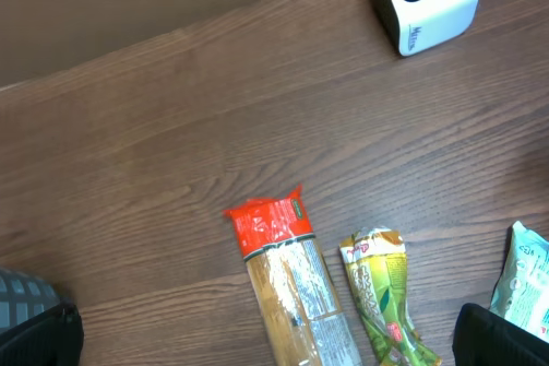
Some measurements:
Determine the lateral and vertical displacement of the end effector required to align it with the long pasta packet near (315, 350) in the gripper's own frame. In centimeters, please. To line the gripper up with the long pasta packet near (315, 350) in its own frame, it should move 5.1 centimeters to the right and 20.3 centimeters down.
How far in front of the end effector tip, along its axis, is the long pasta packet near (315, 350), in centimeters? It's 16.5 centimeters.
